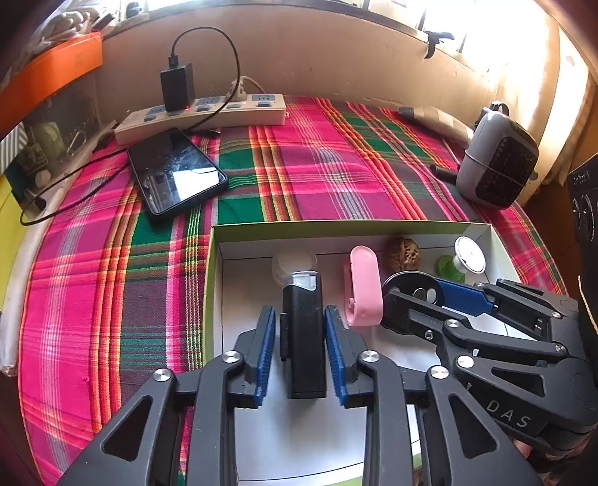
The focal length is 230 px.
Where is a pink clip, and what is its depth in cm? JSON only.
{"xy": [364, 306], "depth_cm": 12.2}
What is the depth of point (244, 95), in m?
0.266
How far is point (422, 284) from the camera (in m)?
0.133
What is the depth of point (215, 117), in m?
0.247
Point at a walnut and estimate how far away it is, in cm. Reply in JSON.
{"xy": [401, 252], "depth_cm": 14.4}
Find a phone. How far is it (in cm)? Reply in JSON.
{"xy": [175, 176], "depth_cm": 18.3}
